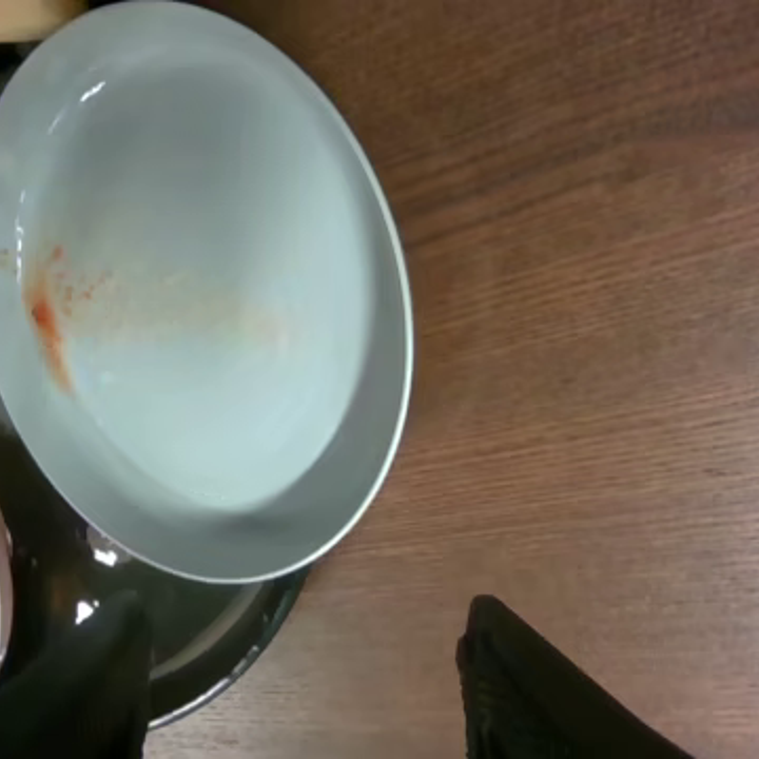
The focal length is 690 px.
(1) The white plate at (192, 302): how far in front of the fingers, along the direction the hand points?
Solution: ~17.1 cm
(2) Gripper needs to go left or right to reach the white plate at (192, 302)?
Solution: left
